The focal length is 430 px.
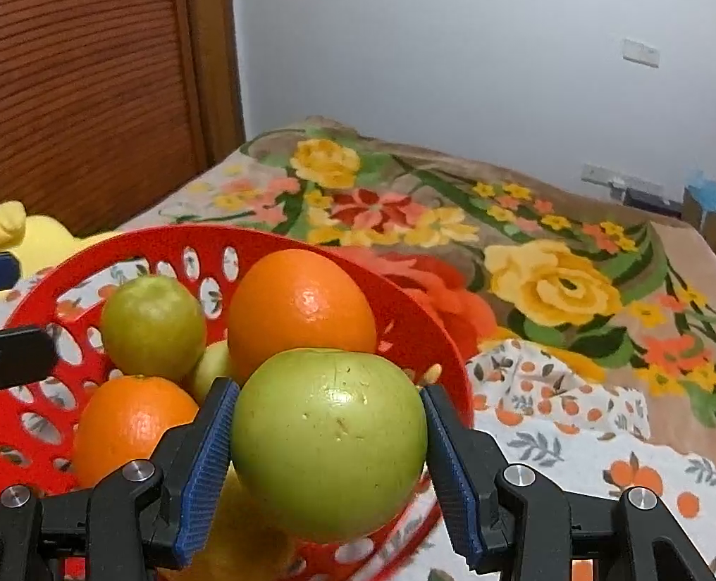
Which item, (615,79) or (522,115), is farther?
(522,115)

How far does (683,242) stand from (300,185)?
108.1 centimetres

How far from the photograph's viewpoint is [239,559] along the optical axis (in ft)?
0.396

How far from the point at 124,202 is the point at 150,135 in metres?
0.198

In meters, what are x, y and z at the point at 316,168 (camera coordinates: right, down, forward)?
(-0.113, -0.335, 1.160)

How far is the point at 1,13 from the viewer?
499mm

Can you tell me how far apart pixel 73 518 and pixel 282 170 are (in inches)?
45.38

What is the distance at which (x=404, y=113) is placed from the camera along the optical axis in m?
1.952

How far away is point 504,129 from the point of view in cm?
180.9

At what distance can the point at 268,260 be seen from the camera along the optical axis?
0.220 metres

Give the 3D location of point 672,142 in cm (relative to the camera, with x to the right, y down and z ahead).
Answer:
(142.3, -63.8, 148.5)

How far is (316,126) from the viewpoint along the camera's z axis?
4.232 feet

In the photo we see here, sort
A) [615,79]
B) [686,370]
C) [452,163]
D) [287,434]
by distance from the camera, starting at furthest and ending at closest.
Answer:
[615,79] > [452,163] > [686,370] > [287,434]

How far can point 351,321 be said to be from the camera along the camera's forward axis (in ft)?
0.654

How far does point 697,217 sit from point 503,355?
4.269 feet

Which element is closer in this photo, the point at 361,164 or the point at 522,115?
the point at 361,164

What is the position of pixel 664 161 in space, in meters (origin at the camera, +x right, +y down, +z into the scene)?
(1.407, -0.565, 1.556)

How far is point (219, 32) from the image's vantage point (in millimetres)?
1792

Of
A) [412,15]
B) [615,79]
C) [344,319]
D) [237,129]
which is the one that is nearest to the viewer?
[344,319]

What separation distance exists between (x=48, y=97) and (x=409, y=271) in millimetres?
866

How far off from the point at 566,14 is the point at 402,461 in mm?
1943

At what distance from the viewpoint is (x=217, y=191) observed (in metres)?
1.017

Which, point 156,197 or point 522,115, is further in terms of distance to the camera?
point 522,115
